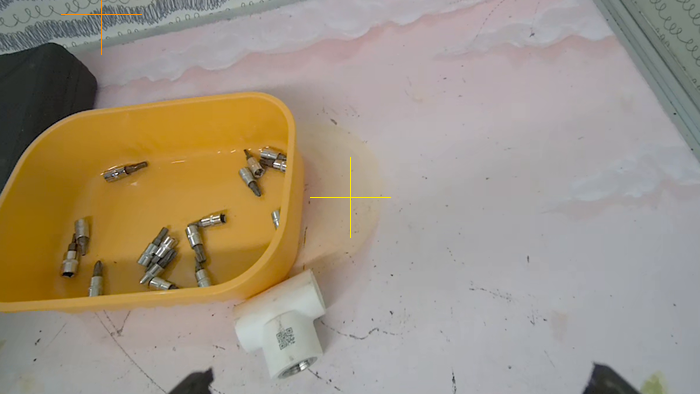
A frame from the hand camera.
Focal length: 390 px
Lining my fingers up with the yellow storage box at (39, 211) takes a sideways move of 12.3 inches to the left.
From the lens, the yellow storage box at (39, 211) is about 13.4 inches away.
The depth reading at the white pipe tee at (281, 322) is 10.8 inches.
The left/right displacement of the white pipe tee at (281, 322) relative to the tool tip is 3.2 inches to the left.
